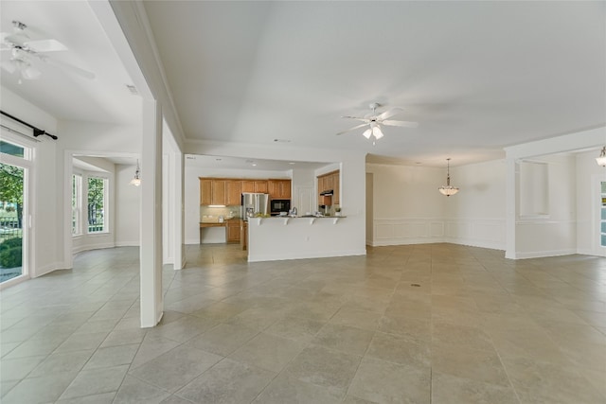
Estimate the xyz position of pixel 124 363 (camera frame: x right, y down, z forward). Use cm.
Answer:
(-143, 130, 224)

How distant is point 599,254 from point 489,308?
261 inches

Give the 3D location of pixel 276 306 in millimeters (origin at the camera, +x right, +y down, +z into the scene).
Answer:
(-342, 1320, 3545)

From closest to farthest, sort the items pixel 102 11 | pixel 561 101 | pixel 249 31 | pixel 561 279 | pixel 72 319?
pixel 102 11 → pixel 249 31 → pixel 72 319 → pixel 561 101 → pixel 561 279

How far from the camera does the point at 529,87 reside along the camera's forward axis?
3389mm

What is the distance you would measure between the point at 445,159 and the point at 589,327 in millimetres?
6063

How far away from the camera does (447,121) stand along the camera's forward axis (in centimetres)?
472

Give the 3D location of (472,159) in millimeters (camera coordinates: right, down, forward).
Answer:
(5019, -1265, 8305)

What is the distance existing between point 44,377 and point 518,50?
4772 millimetres

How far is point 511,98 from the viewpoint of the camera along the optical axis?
12.3 feet

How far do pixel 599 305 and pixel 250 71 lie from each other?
5240mm

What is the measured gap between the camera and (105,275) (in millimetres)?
5102

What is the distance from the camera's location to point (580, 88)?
341cm

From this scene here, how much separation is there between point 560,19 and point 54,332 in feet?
17.3

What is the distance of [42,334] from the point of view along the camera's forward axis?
2.75m

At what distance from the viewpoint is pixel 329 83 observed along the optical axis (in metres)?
3.33

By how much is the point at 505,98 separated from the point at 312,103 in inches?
101

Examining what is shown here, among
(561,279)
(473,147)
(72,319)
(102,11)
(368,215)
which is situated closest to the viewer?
(102,11)

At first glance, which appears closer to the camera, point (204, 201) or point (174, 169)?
point (174, 169)

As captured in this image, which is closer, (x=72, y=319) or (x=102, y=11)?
(x=102, y=11)

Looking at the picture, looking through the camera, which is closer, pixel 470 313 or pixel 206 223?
pixel 470 313

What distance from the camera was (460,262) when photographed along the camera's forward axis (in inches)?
250

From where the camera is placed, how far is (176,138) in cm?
479
